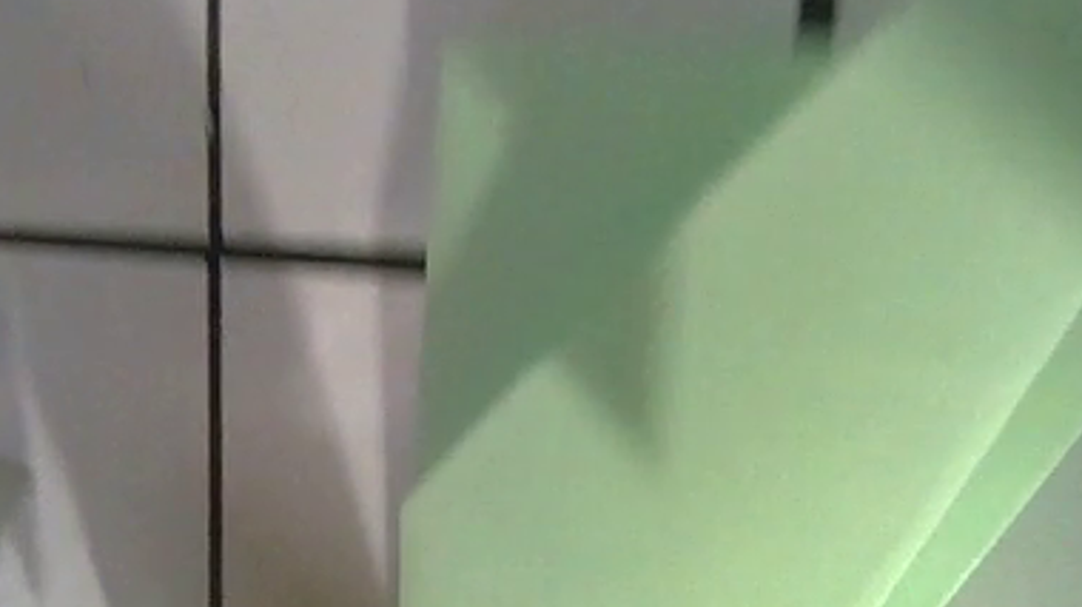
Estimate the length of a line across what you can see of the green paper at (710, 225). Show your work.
True span ≈ 7.6 cm
Edge pixels: (487, 49), (1038, 486)
Span in pixels = √((1038 - 487)² + (486 - 49)²) = 703 px
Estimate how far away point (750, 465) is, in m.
0.114
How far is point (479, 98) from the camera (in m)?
0.138
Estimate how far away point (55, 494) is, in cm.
23.0
